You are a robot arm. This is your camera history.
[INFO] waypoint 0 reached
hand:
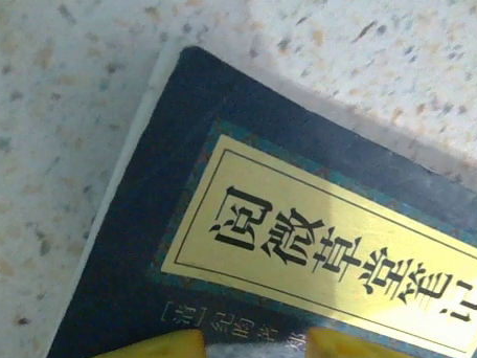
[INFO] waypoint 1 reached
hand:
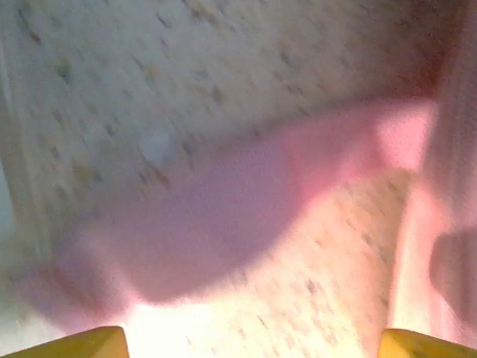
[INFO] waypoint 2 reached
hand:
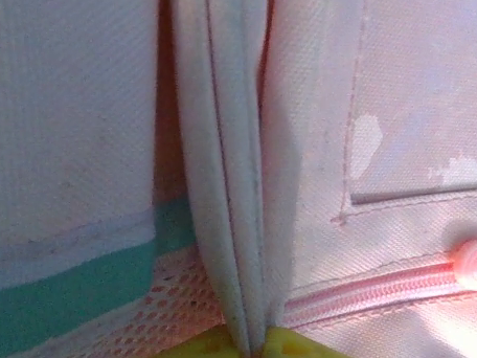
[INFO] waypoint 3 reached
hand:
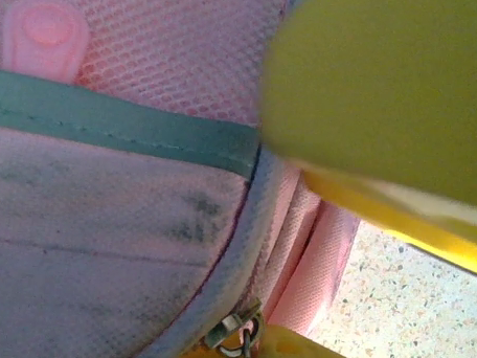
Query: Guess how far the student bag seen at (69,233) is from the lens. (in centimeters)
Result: 6.5
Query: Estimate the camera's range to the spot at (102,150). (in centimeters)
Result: 7.2
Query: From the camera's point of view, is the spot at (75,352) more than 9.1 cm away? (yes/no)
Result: no
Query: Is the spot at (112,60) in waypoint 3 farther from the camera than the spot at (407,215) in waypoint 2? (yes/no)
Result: no
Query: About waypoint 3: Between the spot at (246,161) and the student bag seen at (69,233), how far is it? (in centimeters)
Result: 3.2
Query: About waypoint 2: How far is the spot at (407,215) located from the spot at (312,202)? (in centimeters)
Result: 2.9
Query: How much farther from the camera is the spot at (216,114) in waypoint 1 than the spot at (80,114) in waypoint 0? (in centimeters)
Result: 2.2
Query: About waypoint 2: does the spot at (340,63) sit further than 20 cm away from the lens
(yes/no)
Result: no
